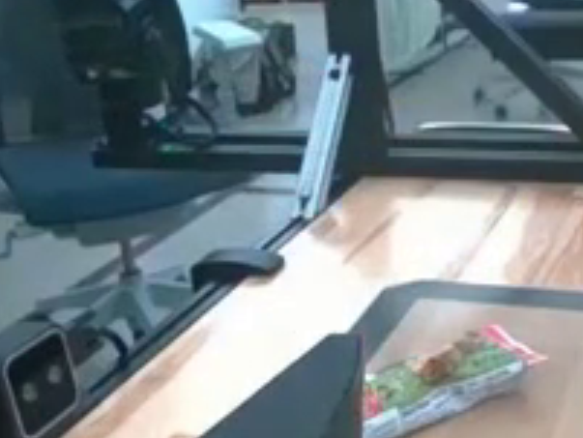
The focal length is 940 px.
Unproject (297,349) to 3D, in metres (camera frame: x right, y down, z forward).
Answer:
(0.005, 0.072, 0.527)

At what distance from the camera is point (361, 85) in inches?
31.11

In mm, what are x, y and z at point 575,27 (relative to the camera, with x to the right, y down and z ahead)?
(344, -231, 1105)

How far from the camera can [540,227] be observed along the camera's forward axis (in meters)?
0.659

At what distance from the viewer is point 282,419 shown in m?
0.082

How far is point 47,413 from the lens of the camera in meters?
0.461

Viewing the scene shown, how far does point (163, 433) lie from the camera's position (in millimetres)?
460

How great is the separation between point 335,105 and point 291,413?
69.4cm

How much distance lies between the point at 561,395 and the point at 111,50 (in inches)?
23.10

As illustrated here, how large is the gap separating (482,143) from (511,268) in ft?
0.753

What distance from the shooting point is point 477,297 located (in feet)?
1.855

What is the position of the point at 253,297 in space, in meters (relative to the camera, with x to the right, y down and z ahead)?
(-0.022, 0.049, 0.601)

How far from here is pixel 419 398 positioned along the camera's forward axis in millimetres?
431

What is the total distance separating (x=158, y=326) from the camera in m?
0.560

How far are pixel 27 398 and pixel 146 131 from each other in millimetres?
496

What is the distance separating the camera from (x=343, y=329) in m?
0.544
